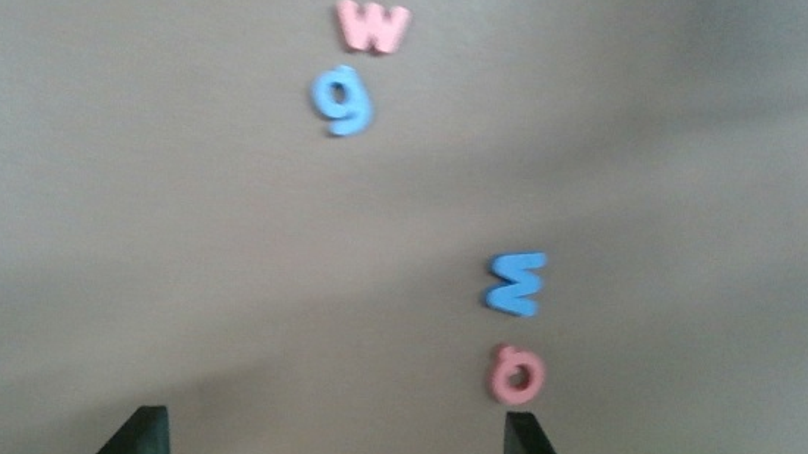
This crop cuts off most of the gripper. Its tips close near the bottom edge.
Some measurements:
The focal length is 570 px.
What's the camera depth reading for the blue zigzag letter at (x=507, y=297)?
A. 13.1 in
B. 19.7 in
A
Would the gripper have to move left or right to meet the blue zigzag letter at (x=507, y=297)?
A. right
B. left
A
